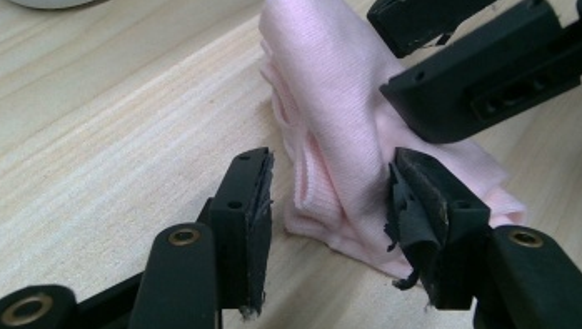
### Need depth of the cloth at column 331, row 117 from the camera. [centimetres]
9.2 cm

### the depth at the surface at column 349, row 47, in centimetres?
8.9 cm

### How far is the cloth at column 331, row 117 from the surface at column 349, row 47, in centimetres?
1.8 cm

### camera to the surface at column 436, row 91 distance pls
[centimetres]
8.2 cm

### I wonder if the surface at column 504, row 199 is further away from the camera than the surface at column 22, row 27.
no

